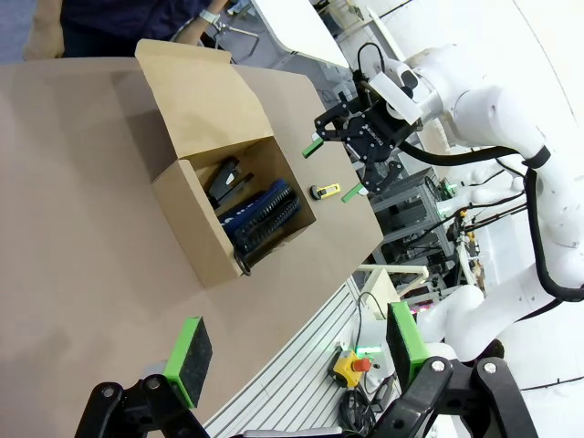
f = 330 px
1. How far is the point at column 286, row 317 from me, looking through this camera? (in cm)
approx. 60.4 cm
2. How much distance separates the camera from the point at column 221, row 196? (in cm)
approx. 54.4 cm
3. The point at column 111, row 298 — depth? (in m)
approx. 0.372 m
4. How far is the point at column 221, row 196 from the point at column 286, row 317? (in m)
approx. 0.252 m
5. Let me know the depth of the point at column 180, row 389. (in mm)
approx. 102 mm
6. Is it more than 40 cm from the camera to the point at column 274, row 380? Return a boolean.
true
